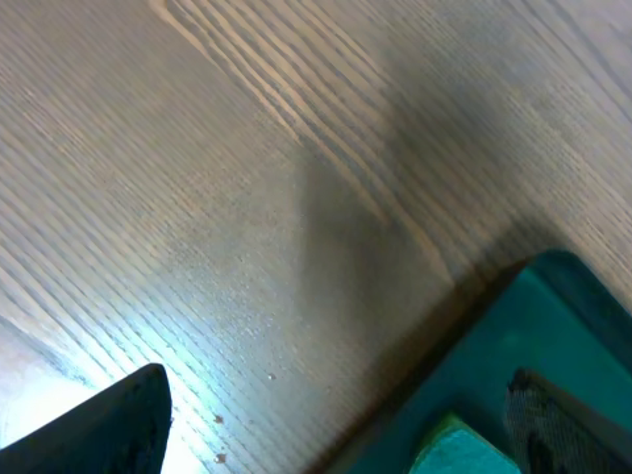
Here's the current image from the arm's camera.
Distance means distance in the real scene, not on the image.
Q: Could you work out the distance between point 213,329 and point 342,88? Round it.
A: approx. 17 cm
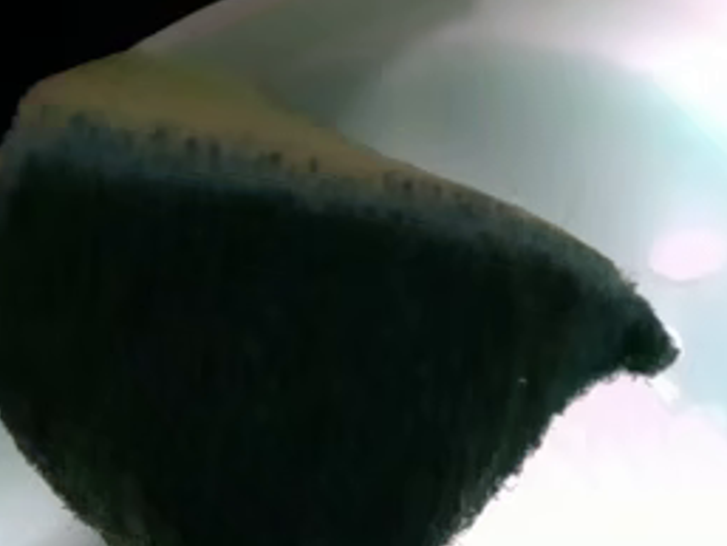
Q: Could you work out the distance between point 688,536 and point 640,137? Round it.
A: approx. 7 cm
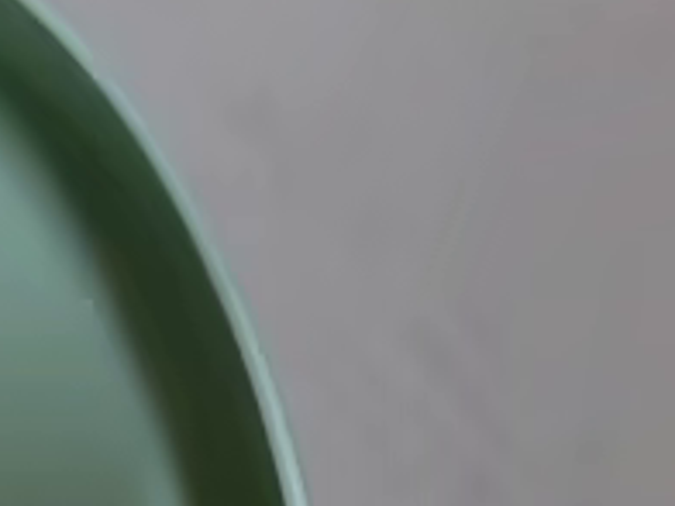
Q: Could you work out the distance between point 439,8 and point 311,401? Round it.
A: approx. 18 cm
